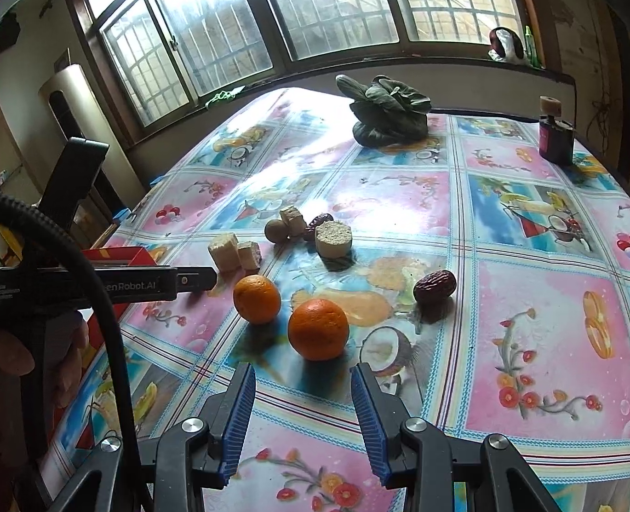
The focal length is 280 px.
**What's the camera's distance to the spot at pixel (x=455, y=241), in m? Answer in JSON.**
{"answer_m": 0.208}

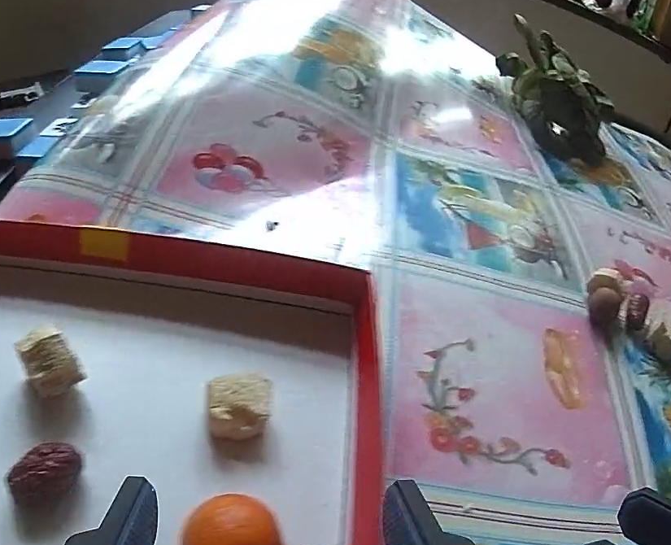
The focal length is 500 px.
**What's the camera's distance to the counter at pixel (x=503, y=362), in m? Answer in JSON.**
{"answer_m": 0.247}

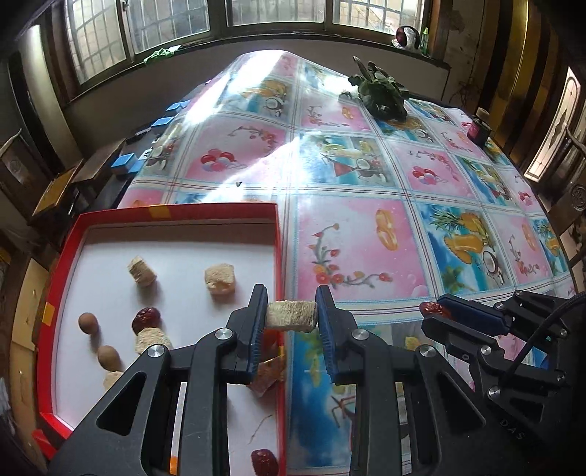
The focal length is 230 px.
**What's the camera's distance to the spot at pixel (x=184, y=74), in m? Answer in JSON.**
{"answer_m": 0.940}

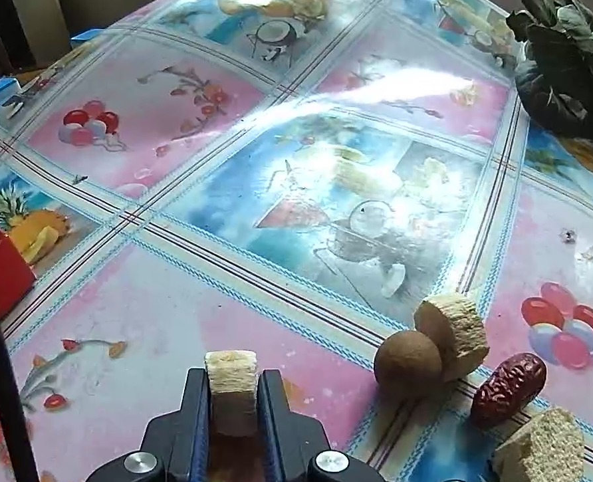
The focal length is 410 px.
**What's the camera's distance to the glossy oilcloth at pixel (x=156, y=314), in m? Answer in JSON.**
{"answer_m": 0.152}

